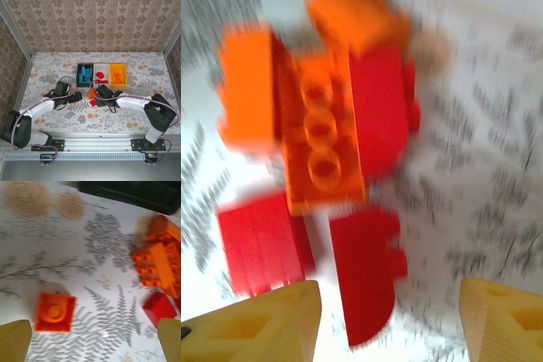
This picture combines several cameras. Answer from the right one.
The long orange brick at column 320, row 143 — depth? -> around 119 millimetres
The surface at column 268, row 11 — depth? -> around 154 millimetres
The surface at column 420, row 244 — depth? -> around 132 millimetres
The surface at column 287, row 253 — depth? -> around 125 millimetres
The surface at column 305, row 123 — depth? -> around 121 millimetres
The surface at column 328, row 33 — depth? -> around 122 millimetres
